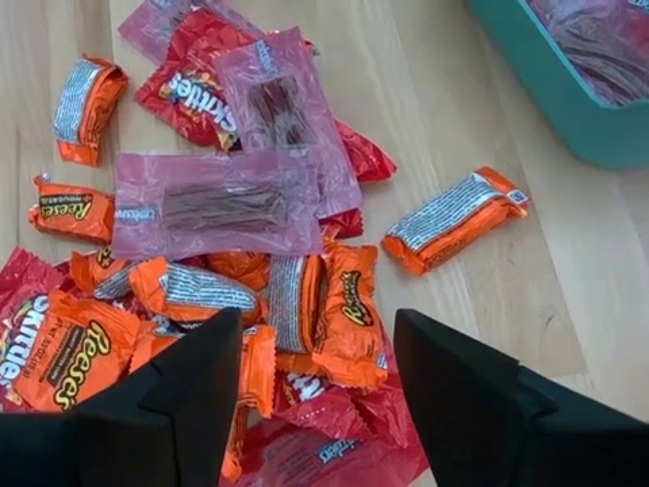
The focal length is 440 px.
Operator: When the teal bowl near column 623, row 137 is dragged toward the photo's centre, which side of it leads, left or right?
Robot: left
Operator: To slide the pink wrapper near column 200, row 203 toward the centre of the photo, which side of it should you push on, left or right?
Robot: left
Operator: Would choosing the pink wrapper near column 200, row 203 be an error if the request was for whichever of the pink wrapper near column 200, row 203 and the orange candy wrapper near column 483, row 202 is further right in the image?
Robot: yes
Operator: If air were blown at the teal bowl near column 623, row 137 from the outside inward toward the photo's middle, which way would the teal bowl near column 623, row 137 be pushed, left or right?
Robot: left
